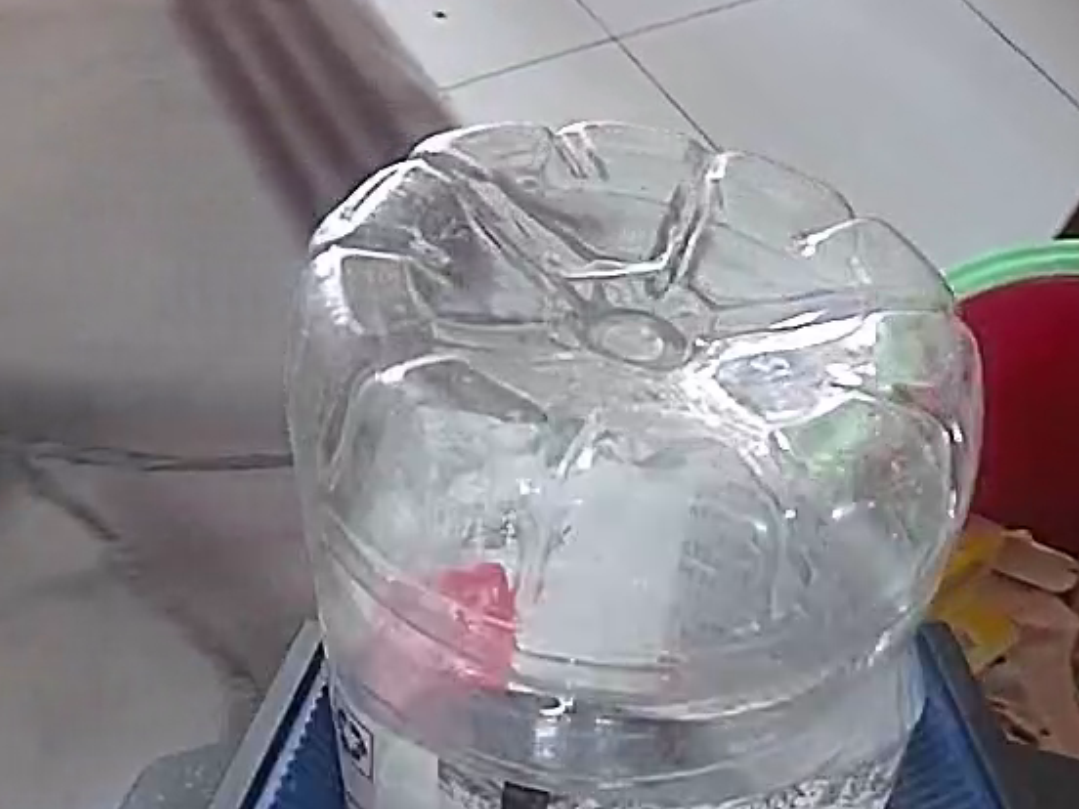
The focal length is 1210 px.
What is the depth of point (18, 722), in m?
0.244
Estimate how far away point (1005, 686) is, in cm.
48.3
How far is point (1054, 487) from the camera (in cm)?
48.9
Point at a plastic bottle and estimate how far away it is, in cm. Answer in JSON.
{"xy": [630, 421], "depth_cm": 9.4}
